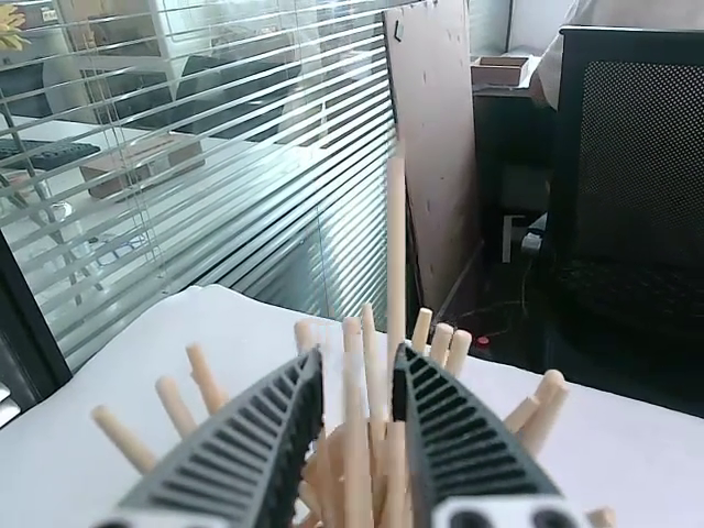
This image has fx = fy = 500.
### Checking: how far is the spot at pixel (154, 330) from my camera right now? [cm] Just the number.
47.1

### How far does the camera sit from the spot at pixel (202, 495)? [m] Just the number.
0.081

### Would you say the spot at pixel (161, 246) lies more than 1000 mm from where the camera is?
no

